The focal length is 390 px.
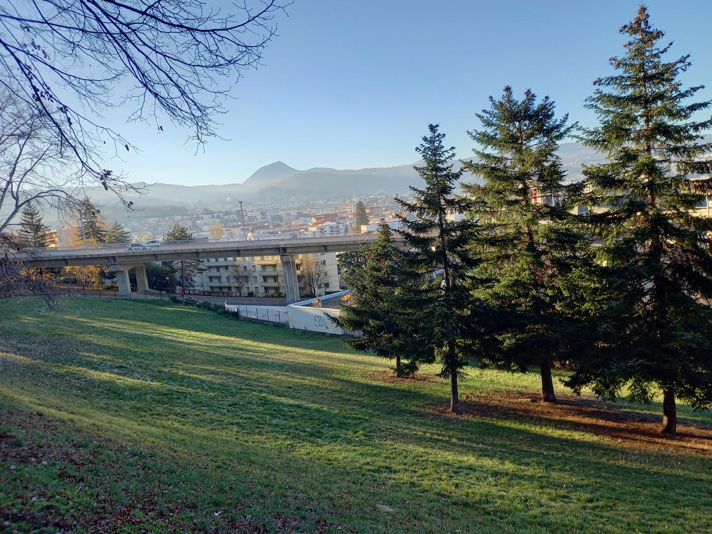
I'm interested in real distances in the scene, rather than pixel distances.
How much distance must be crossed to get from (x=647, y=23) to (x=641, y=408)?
13.5 meters

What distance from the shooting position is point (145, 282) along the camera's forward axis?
55.7 meters

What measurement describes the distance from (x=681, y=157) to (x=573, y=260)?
454 centimetres

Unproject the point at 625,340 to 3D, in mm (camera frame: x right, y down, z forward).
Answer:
(8311, 2255, 12086)

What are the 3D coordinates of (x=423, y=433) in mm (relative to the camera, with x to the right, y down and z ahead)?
(2100, 5174, 12164)

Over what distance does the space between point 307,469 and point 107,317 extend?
27842 mm

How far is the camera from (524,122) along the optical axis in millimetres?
15297

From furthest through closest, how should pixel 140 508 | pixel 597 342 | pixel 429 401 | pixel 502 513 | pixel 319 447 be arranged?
pixel 429 401, pixel 597 342, pixel 319 447, pixel 502 513, pixel 140 508

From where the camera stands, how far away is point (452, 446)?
11.2m

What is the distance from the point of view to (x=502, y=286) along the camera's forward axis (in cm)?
1466

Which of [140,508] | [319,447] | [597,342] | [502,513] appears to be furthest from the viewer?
[597,342]

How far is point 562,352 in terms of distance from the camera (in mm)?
13945

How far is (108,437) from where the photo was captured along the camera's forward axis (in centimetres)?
769

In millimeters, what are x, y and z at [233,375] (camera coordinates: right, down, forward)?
(-5218, 4602, 16656)

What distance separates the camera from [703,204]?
11.8 meters

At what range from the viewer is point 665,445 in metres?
11.7

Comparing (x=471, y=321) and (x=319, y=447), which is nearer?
(x=319, y=447)

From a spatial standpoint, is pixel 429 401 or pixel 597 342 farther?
pixel 429 401

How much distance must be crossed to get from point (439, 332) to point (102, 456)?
9.80 metres

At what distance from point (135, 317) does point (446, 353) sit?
89.7 ft

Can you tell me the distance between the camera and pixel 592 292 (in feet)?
39.5

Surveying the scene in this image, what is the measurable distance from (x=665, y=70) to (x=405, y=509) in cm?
1325

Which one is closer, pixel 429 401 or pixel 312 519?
pixel 312 519
